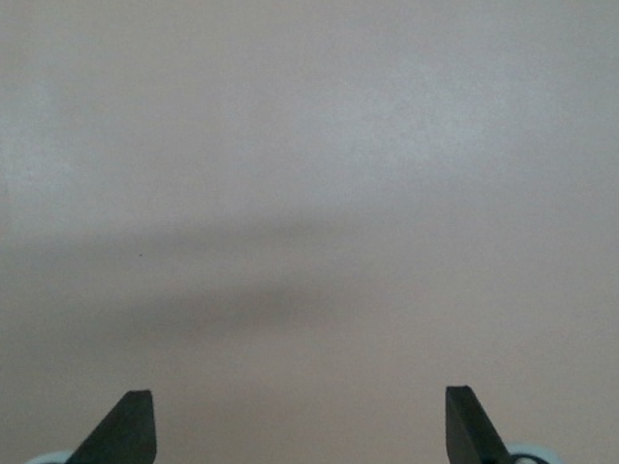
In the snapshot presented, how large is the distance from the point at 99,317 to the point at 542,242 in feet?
1.79

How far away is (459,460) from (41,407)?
65.6 centimetres

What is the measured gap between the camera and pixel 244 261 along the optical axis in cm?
60.4

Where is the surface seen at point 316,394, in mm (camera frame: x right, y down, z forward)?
(9, 201, 619)

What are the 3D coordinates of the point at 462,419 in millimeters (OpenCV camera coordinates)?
(40, 49, 129)

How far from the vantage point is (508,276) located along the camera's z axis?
58.3cm

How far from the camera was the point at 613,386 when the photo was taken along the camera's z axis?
23.20 inches

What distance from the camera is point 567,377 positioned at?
0.59m

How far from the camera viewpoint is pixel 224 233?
0.60m

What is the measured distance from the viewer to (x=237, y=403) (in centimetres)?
62.8

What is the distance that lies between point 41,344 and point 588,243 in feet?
2.23

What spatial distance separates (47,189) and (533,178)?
0.58 meters

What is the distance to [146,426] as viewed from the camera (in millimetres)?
152

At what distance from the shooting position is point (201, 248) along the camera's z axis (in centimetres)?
60.6

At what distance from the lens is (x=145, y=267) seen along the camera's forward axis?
61.5 centimetres

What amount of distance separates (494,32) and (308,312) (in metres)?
0.39

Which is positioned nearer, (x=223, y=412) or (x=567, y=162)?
(x=567, y=162)

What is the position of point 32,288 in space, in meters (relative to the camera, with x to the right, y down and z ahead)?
(-0.341, 0.069, 0.628)

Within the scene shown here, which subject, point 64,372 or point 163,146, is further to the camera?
point 64,372

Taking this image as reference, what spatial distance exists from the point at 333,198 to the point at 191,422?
33.3 centimetres

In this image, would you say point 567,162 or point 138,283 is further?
point 138,283
